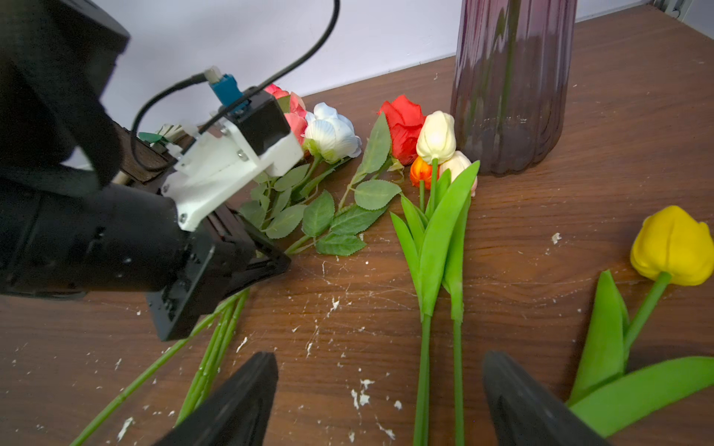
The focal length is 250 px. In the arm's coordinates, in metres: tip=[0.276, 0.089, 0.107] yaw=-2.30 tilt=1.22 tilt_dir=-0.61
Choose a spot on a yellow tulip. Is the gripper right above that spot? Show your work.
Yellow tulip: at (663, 236)
Going straight down, the gripper lands at: (417, 408)
Gap right in the picture ≈ 0.165 m
Gap up in the picture ≈ 0.075 m
Picture right, in the arm's axes = (cos(yaw), sin(yaw)) = (cos(-2.30), sin(-2.30)) = (-0.666, -0.746)
Picture up, in the arm's axes = (-sin(yaw), cos(yaw)) = (0.746, -0.666)
Move = gap right × picture right + gap up × picture up = 0.165 × (-0.666, -0.746) + 0.075 × (0.746, -0.666) = (-0.054, -0.173) m
Target = tip + move = (0.276, 0.089) + (-0.054, -0.173) = (0.222, -0.084) m
Distance to move = √((-0.054)² + (-0.173)²) = 0.181 m
Lined up (within 0.02 m)? 0.181 ≥ 0.02, so no
